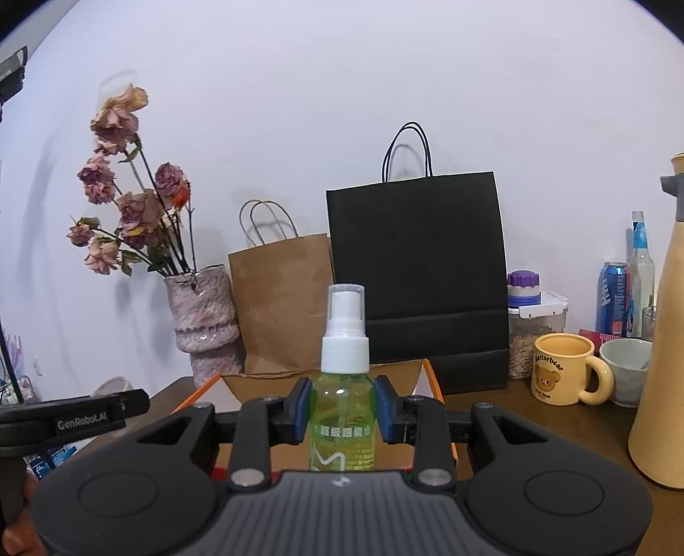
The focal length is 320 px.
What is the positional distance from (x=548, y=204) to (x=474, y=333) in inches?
11.61

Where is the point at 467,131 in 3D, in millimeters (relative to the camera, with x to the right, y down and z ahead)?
(220, -317, 472)

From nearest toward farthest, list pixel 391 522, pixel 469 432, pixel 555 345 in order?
pixel 391 522, pixel 469 432, pixel 555 345

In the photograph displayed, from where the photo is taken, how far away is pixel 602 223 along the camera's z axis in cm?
45.0

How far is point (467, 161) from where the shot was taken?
1.597 ft

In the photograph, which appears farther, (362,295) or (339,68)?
(339,68)

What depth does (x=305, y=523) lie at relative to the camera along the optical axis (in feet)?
0.14

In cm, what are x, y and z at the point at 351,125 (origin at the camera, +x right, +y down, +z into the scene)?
(1.3, -33.4, 51.1)

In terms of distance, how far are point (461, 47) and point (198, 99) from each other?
0.57m

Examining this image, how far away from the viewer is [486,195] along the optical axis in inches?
15.51

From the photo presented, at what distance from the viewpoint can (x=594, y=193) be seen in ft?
1.45

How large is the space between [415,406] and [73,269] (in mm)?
1129

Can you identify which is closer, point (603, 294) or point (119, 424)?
point (119, 424)

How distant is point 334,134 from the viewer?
52.1 centimetres

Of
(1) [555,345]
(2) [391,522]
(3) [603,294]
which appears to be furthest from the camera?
(3) [603,294]

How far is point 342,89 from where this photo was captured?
494 millimetres

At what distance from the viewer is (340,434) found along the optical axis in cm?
12.1

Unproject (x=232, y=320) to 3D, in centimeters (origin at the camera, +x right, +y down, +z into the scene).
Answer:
(-21.2, 2.1, 58.0)

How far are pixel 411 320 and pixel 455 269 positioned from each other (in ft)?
0.32

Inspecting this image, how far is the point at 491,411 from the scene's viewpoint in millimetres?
86

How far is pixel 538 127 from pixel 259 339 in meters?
0.67

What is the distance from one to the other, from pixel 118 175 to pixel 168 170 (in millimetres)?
418

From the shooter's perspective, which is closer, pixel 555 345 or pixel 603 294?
pixel 555 345
